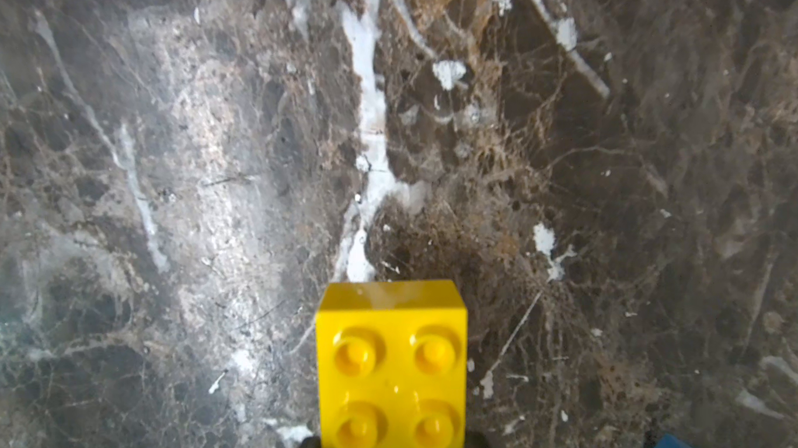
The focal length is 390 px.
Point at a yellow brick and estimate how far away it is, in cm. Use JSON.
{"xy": [392, 331], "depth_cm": 8.2}
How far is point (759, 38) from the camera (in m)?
0.13
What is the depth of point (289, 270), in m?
0.14
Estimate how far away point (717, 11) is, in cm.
12.8
